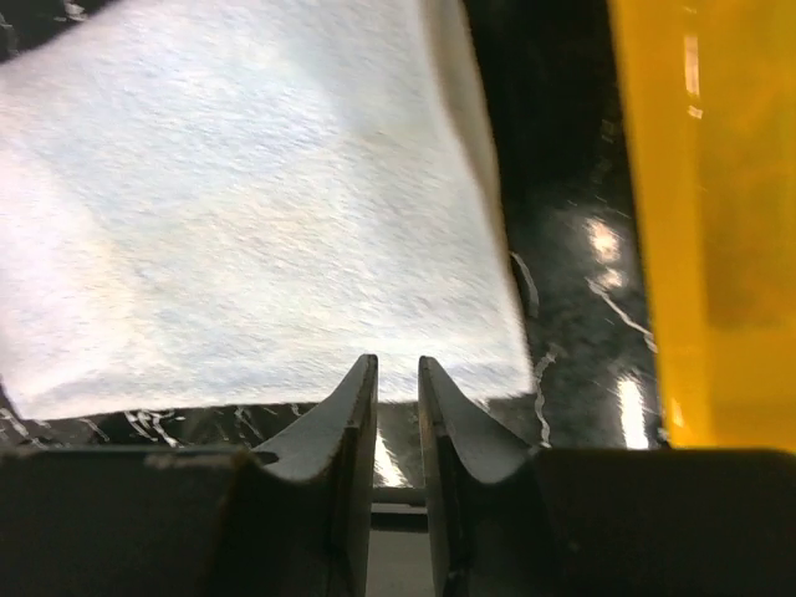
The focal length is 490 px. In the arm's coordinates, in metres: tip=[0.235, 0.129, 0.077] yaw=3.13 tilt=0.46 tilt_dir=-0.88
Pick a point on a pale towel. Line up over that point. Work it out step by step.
Pale towel: at (250, 185)
Spot straight below the gripper: (441, 283)
Offset right in the image ≈ -0.078 m
Offset up in the image ≈ 0.035 m
Image right, in the arm's axes = (cos(yaw), sin(yaw)) = (cos(3.13), sin(3.13)) = (-1.000, 0.012)
Image up, in the arm's axes = (-sin(yaw), cos(yaw)) = (-0.012, -1.000)
Move = offset right × image right + offset up × image up = -0.078 × (-1.000, 0.012) + 0.035 × (-0.012, -1.000) = (0.078, -0.036) m
New position = tip + move = (0.235, 0.129) + (0.078, -0.036) = (0.313, 0.093) m
Distance to move = √(0.078² + (-0.036)²) = 0.086 m
Lined up already (within 0.02 m)? 0.086 ≥ 0.02, so no
